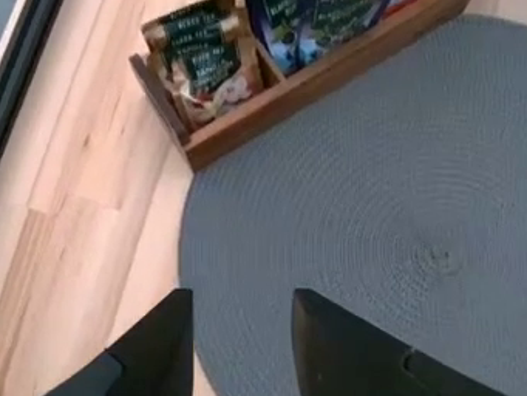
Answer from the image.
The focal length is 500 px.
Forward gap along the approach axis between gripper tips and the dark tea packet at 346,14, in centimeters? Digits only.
24.2
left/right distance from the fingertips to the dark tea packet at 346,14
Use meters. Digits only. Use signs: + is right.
+0.082
